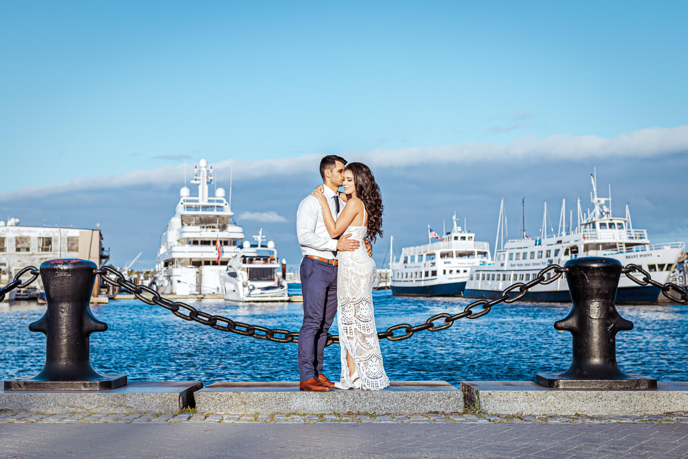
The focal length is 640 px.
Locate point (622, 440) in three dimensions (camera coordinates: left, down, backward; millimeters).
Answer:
(-1607, 1213, -3670)

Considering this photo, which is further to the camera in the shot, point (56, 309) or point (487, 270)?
point (487, 270)

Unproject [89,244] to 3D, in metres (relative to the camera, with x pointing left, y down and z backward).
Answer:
(25.05, 1.52, -62.72)

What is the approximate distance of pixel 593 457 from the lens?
3.28m

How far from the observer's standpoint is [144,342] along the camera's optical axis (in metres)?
22.9

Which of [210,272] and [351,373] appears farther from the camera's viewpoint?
[210,272]

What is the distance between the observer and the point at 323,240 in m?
4.84

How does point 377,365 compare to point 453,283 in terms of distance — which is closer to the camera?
point 377,365

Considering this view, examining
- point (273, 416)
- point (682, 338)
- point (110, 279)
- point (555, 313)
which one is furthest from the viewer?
point (555, 313)

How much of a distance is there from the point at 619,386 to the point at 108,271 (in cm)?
415

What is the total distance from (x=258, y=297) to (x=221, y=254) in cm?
1020

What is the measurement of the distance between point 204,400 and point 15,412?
132 centimetres

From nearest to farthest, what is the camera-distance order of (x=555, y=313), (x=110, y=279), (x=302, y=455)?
(x=302, y=455) < (x=110, y=279) < (x=555, y=313)

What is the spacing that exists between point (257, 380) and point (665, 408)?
9.54 metres

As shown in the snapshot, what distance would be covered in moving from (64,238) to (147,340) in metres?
43.6

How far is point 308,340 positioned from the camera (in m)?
4.86

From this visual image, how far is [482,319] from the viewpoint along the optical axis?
3928 centimetres

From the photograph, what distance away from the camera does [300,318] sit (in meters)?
36.1

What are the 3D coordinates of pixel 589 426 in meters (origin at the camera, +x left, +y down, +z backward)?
(-1.57, 1.26, -4.07)

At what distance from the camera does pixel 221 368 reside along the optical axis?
1506 centimetres

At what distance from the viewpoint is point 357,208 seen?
480 centimetres

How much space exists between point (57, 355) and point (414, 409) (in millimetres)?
2679

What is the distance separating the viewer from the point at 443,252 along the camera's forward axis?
244 ft
